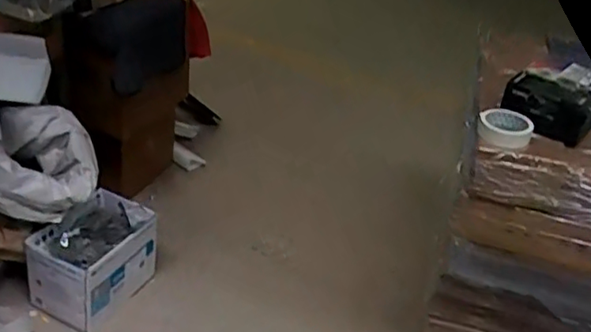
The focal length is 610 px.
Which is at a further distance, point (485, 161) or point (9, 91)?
point (9, 91)

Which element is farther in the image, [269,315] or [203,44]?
[203,44]

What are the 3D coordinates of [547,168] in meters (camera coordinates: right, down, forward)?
(0.460, 0.005, 1.117)

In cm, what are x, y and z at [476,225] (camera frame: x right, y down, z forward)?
(36.1, 11.9, 121.9)

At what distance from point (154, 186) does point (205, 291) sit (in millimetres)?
551

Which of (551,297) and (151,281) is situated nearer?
(551,297)

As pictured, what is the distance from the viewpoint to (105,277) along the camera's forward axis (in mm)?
1684

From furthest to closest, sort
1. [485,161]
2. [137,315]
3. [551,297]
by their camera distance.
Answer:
[137,315]
[551,297]
[485,161]

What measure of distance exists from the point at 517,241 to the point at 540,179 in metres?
0.158

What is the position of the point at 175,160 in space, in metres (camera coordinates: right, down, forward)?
(-0.488, -0.021, 2.491)

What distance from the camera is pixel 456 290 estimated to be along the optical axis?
58.59 inches

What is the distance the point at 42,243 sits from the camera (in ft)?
5.506

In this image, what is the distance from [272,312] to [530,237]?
0.925m

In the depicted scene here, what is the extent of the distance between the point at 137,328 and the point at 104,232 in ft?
0.991

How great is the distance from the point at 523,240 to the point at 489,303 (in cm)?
32.4

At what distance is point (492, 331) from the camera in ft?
4.978

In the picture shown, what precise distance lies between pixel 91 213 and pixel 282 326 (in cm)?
67.0

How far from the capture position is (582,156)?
3.830 feet

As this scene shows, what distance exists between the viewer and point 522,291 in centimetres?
139.4

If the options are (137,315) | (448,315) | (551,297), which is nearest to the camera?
(551,297)

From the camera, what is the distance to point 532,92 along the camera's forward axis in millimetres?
1162

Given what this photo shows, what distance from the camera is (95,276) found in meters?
1.609

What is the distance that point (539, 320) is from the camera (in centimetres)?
142.9
